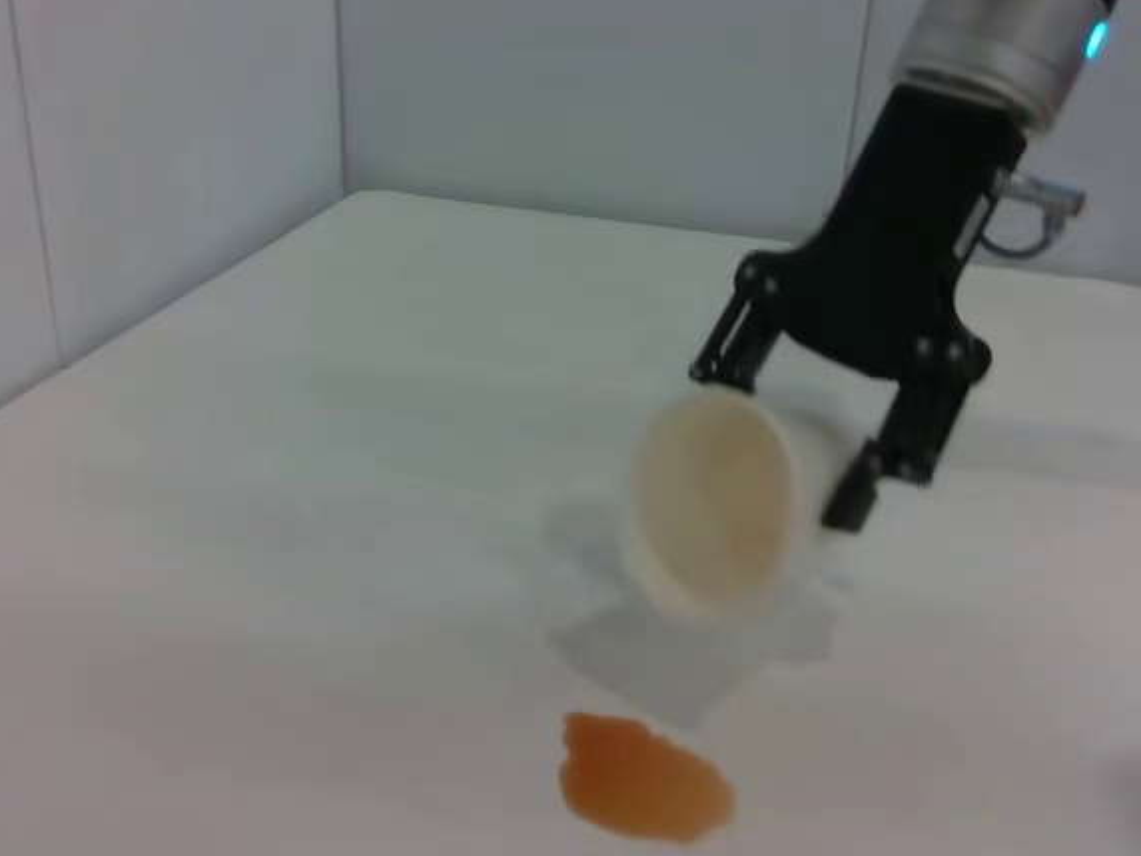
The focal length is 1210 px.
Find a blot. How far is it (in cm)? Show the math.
Position in the image: (647, 779)
Opposite edges: (562, 766), (733, 793)
Size in the image = √((733 − 562)² + (793 − 766)²) = 173 px
Physical size ≈ 5.5 cm
Distance from the camera = focal length × physical size ÷ size in the image = 1210 × 5.5 ÷ 173 = 38.5 cm
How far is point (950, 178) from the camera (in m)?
0.396
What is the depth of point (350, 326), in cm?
71.3
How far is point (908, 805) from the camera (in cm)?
38.8
